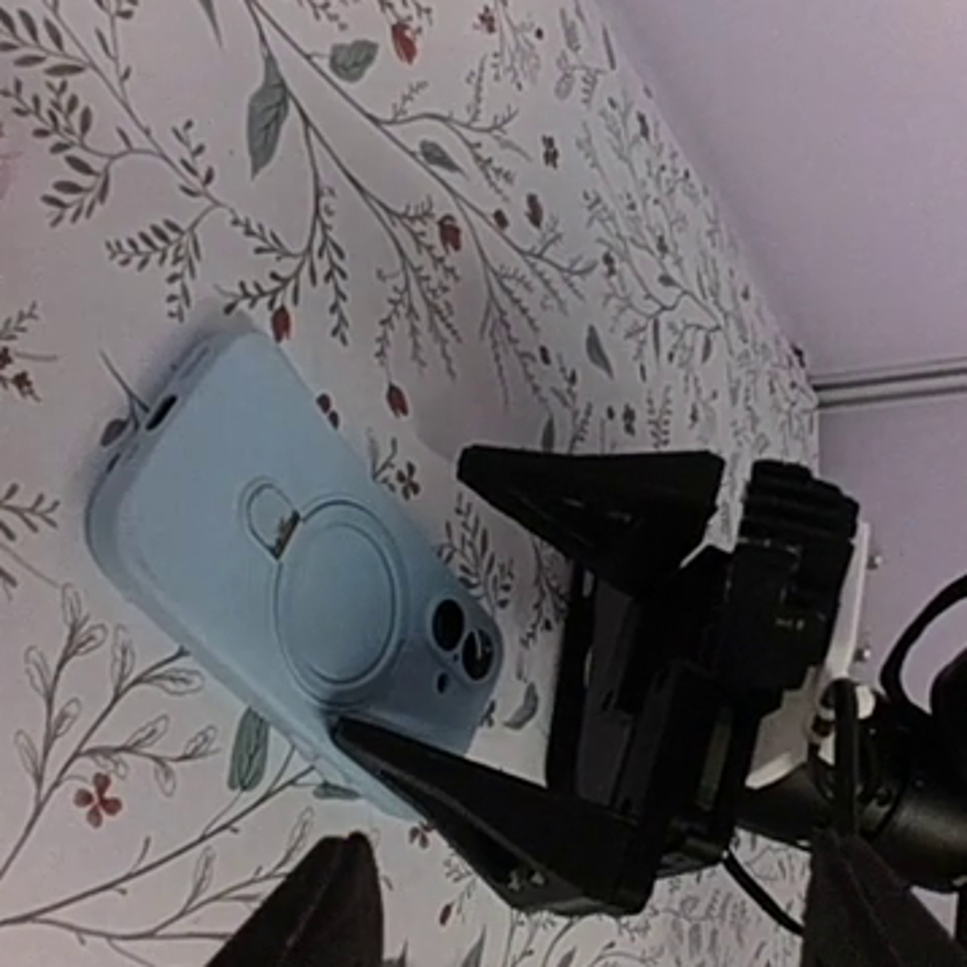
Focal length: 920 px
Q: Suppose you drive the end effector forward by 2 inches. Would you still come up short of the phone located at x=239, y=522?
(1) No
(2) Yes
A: 2
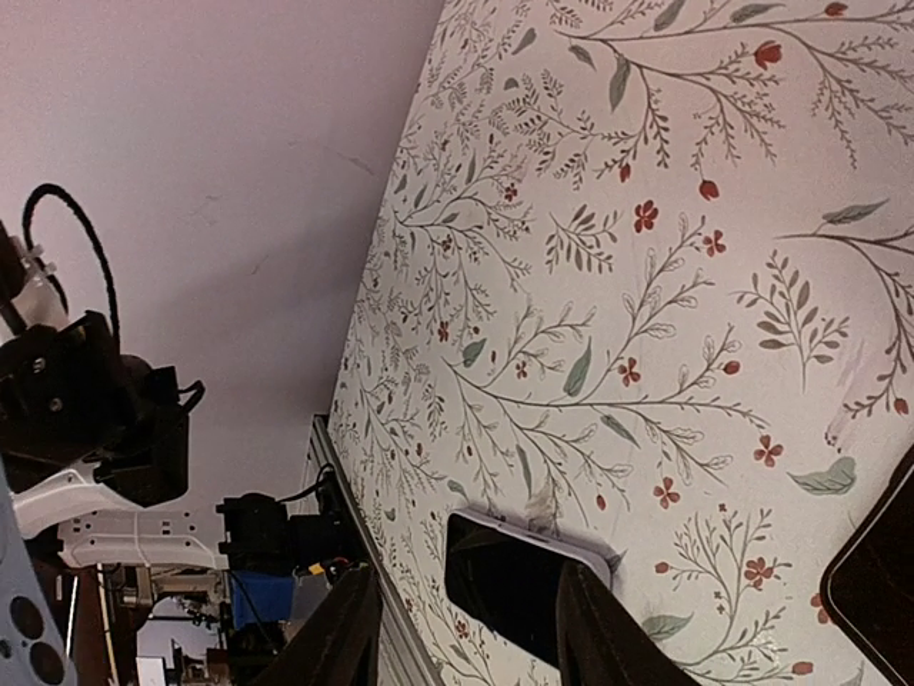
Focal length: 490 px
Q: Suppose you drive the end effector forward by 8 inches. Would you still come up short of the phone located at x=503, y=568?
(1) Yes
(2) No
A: 2
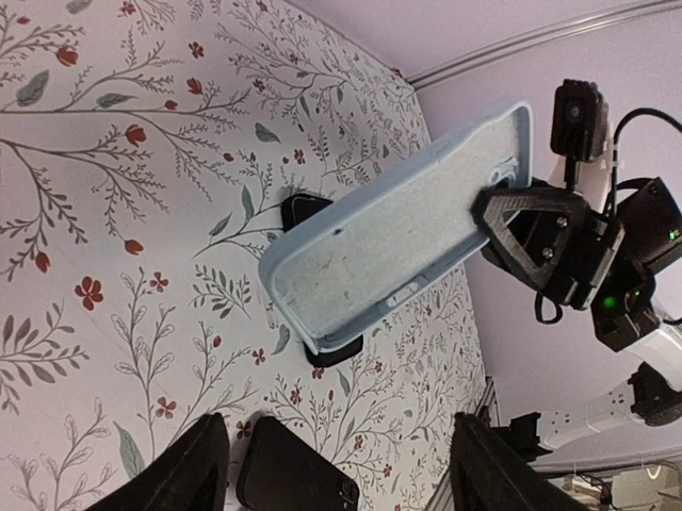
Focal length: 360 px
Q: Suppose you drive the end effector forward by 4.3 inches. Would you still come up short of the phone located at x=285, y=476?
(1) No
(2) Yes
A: 1
